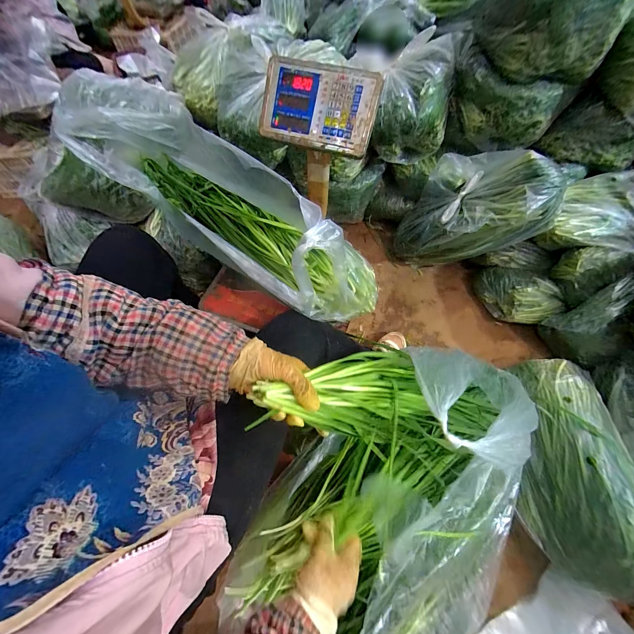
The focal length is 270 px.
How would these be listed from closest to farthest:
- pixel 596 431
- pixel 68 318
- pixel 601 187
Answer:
pixel 68 318
pixel 596 431
pixel 601 187

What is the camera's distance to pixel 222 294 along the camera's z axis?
651mm

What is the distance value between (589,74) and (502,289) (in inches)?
21.02

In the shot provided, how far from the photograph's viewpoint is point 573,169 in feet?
2.581

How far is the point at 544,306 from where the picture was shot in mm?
766

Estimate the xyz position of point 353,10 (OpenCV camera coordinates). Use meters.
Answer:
(0.166, -1.386, 1.231)

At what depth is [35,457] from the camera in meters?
0.176

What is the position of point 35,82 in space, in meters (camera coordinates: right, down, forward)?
(-1.150, -0.959, 1.113)

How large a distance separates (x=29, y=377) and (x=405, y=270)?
944 mm

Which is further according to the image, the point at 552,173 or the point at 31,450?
the point at 552,173

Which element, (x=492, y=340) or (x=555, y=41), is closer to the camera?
(x=555, y=41)

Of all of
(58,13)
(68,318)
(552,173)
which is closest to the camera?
(68,318)

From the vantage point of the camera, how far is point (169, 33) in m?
1.745

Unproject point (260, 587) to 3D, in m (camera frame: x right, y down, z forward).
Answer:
(-0.078, 0.371, 0.374)

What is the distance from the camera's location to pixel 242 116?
0.870m

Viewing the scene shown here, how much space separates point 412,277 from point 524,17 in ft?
2.091

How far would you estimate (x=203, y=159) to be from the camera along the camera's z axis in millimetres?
530

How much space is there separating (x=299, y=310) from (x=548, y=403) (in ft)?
1.995

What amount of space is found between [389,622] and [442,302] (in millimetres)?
786

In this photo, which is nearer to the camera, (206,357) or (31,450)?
(31,450)

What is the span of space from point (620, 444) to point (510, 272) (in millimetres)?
481

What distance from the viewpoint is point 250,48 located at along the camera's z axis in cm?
96.6

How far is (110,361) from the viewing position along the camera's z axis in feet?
0.985
